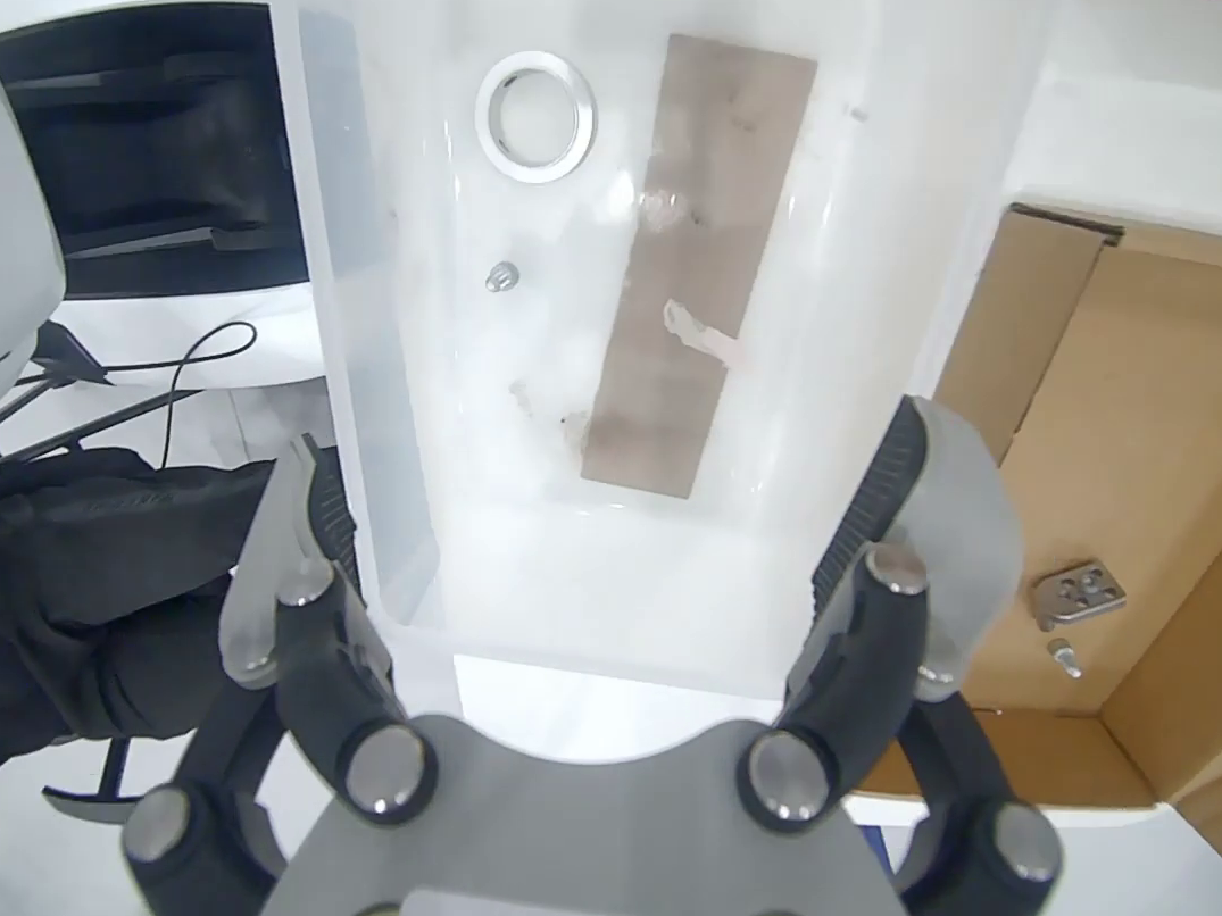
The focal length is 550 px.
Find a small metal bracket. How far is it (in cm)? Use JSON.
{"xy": [1082, 593], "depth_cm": 29.0}
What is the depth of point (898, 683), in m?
0.069
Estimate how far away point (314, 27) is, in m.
0.145
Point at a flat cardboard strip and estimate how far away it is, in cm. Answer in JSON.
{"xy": [733, 125], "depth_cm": 22.3}
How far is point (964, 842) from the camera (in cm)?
6.5
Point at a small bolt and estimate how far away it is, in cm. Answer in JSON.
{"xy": [499, 275], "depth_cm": 25.2}
